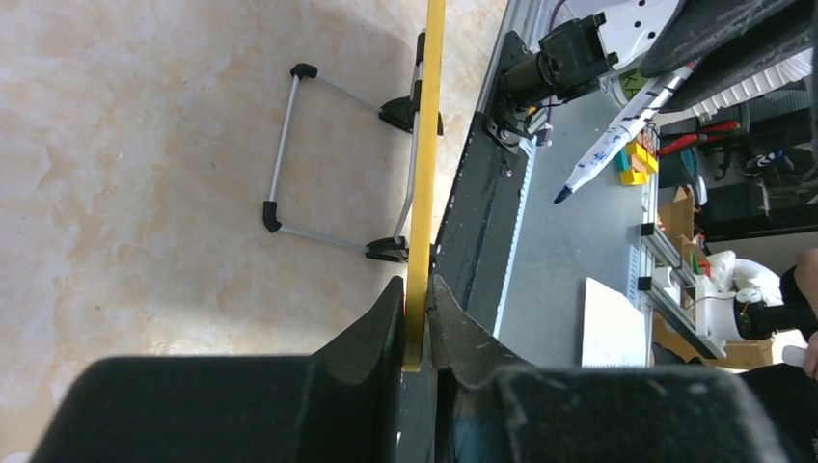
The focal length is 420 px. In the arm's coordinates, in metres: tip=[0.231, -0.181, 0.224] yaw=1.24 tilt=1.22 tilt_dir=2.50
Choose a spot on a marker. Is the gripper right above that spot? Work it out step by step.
Marker: at (632, 120)
Spot straight below the gripper: (234, 309)
Gap right in the picture ~ 0.053 m
Gap up in the picture ~ 0.058 m
Picture right, in the arm's axes = (cos(yaw), sin(yaw)) = (cos(1.24), sin(1.24)) = (0.325, 0.946)
Picture up, in the arm's axes = (-sin(yaw), cos(yaw)) = (-0.946, 0.325)
Move = gap right * picture right + gap up * picture up = 0.053 * (0.325, 0.946) + 0.058 * (-0.946, 0.325) = (-0.038, 0.069) m
Goal = tip + move = (0.231, -0.181) + (-0.038, 0.069) = (0.193, -0.112) m
Length of the move = sqrt((-0.038)**2 + 0.069**2) = 0.079 m
Lined up (within 0.02 m)? 0.079 >= 0.02, so no
